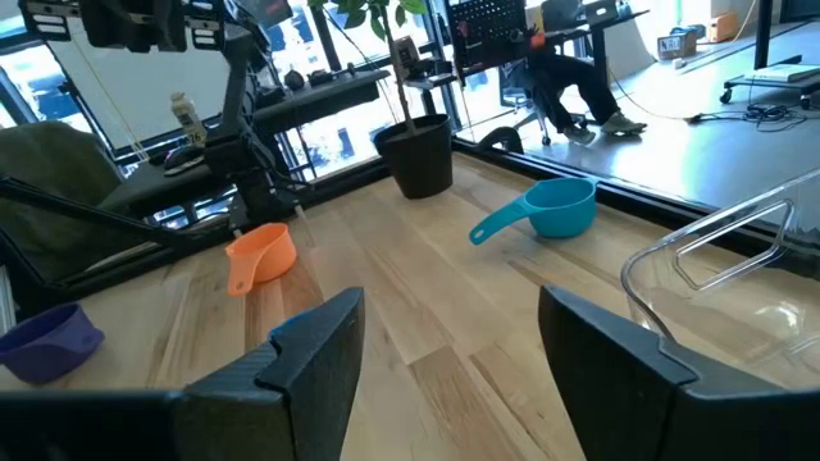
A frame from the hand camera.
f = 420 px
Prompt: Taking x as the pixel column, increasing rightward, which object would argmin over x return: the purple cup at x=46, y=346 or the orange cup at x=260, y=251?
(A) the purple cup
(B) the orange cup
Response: (A) the purple cup

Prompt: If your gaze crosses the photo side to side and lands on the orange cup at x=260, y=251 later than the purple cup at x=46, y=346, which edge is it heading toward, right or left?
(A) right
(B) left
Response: (A) right

